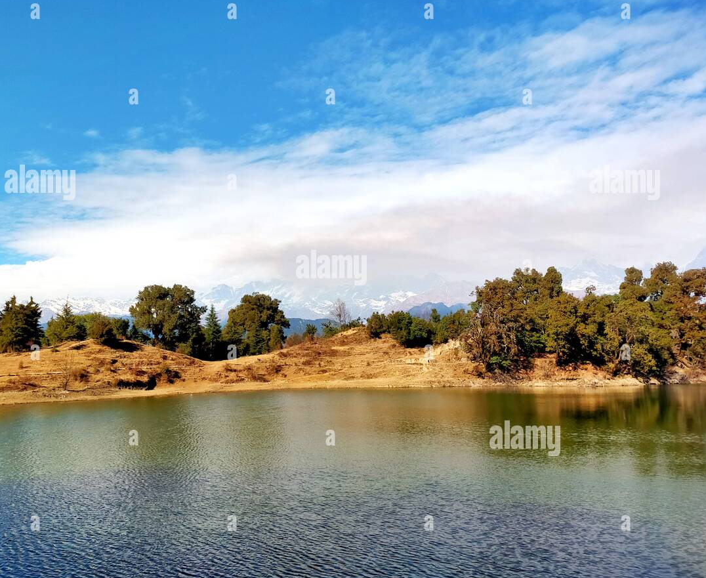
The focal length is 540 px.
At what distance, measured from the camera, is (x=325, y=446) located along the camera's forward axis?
1629 inches

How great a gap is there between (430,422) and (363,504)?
81.1 feet

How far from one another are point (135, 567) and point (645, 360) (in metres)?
79.7

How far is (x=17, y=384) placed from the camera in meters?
72.0

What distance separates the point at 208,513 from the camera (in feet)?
85.7

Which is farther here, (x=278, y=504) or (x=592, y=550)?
(x=278, y=504)

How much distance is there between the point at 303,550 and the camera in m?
21.5

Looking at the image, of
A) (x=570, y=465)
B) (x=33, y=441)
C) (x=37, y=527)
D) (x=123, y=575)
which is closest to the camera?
(x=123, y=575)

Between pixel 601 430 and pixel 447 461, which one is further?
pixel 601 430

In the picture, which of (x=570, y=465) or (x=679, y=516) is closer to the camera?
(x=679, y=516)

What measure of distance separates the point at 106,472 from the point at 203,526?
13.2 meters

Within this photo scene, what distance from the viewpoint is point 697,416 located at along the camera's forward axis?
5321 cm

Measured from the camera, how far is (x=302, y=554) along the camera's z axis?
2115 cm

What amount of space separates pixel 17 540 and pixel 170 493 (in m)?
8.03

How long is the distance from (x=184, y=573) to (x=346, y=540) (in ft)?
21.8

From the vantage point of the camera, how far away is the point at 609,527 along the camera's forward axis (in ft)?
78.2

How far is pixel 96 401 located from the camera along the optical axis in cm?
7091

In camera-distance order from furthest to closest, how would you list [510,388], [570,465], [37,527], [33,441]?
[510,388]
[33,441]
[570,465]
[37,527]

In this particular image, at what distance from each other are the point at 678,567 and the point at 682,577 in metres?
0.78

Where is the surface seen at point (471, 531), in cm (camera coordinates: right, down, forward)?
(511, 1055, 2329)

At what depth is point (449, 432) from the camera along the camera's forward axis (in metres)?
45.9

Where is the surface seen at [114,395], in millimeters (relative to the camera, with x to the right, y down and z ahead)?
(-34345, 15366, 75617)

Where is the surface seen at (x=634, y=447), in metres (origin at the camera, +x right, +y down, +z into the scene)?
(20.42, 11.58, 39.66)
